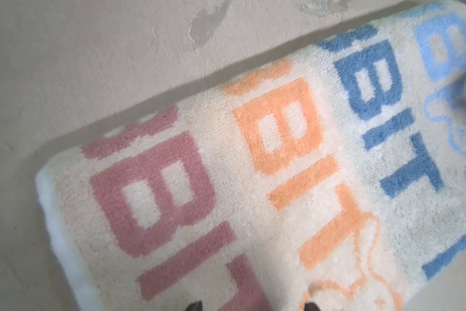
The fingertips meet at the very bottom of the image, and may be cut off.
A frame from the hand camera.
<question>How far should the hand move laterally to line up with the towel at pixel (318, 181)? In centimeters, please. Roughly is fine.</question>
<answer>It comes to 3 centimetres to the right.</answer>
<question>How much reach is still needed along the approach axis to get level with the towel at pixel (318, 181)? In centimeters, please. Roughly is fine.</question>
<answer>5 centimetres or so.</answer>
